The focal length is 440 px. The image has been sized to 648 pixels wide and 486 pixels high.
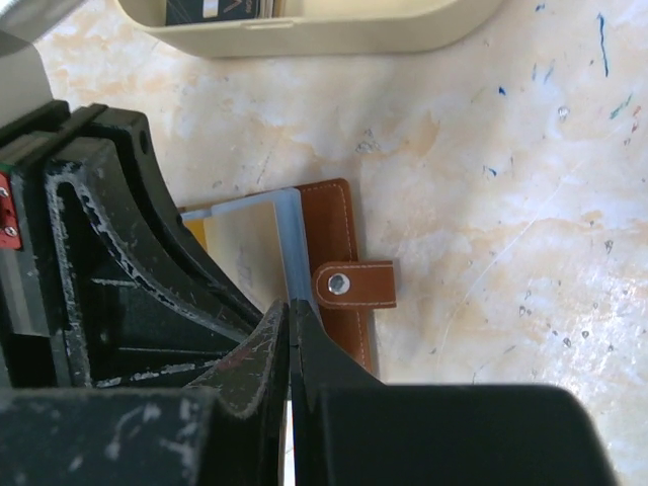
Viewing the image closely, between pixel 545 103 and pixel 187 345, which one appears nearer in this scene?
pixel 187 345

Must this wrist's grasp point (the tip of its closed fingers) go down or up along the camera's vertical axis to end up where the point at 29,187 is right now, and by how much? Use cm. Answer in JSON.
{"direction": "up", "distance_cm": 3.4}

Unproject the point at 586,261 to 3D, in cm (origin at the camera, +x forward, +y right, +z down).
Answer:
(18.2, 10.7, 0.8)

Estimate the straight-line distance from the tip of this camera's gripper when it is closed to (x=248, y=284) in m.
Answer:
0.073

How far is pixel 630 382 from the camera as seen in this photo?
0.585 ft

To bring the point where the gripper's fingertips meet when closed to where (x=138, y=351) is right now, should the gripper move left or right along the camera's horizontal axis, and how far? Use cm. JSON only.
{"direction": "left", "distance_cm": 5.3}

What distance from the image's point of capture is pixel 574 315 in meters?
0.184

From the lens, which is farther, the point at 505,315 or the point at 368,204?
the point at 368,204

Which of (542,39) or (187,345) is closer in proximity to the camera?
(187,345)

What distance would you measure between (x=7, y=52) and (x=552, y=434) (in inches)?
5.52

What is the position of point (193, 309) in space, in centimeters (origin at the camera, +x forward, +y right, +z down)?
(13.6, -4.1, 2.1)

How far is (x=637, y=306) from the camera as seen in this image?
0.176m

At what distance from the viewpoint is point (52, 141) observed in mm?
106

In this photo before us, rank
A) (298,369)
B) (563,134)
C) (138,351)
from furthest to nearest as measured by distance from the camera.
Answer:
(563,134), (138,351), (298,369)

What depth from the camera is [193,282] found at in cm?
14.5

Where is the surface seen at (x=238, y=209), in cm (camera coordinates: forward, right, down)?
(21.4, -4.2, -1.7)

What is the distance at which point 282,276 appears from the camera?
0.200 metres

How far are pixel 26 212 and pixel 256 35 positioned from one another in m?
0.139

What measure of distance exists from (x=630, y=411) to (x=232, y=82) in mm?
240

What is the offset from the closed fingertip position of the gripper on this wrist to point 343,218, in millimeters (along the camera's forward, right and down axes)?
(60, 20, -33)

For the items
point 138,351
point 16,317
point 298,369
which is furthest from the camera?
point 138,351

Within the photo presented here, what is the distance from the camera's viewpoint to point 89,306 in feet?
0.408

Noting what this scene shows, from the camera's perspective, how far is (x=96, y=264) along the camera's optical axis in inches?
4.84

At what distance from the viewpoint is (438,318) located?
204 millimetres

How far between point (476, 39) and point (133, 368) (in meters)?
0.191

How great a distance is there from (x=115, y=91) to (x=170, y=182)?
0.240 feet

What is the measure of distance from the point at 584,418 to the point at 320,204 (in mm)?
179
